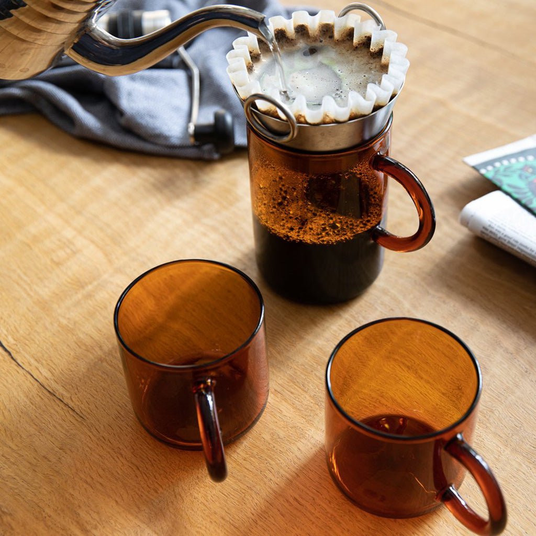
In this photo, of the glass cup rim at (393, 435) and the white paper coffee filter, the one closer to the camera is the glass cup rim.
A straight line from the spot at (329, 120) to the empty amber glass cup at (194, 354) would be 0.179 m long.
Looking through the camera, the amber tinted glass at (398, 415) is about 0.633 m away.
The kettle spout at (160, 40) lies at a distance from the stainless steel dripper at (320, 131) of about 0.113 m.
